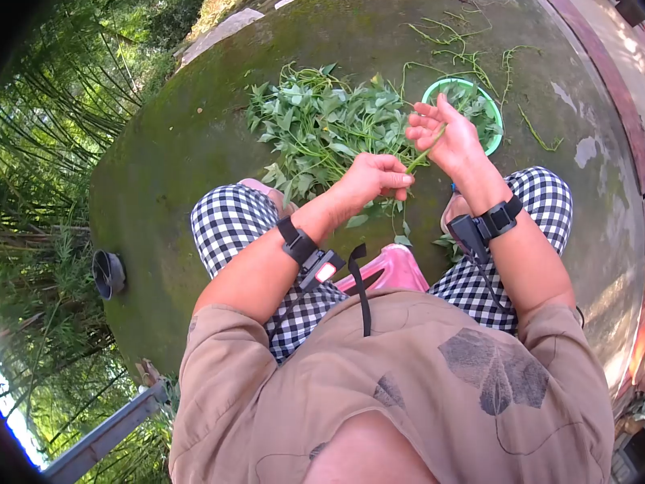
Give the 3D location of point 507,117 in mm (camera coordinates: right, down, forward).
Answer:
(688, -480, 661)

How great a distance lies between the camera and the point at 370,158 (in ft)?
1.105

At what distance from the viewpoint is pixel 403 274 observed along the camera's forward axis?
558 millimetres

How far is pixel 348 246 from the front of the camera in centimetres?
82.9

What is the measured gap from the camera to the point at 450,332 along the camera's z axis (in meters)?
0.234

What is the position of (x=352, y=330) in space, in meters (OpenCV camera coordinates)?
(0.038, 0.114, 0.305)

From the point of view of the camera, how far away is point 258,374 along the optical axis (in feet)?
0.709

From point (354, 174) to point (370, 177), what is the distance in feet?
0.073

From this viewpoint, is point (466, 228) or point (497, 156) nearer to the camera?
point (466, 228)

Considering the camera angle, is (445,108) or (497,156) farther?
(497,156)

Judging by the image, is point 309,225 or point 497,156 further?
point 497,156

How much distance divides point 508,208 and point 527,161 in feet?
2.354

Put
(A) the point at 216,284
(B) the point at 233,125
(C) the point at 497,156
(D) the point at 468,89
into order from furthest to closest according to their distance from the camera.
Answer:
1. (B) the point at 233,125
2. (C) the point at 497,156
3. (D) the point at 468,89
4. (A) the point at 216,284

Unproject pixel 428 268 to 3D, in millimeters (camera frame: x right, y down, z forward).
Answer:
(382, 97, 838)

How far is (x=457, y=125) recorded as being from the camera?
273 mm

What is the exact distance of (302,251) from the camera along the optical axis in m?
0.325

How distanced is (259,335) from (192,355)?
9.7 centimetres

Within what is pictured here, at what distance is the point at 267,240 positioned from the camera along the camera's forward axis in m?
0.320

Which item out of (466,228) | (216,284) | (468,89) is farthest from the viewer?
(468,89)

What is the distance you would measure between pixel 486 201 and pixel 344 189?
0.625 ft

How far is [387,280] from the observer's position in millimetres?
559

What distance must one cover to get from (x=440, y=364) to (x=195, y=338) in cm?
25.9

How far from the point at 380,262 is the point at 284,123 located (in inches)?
19.33
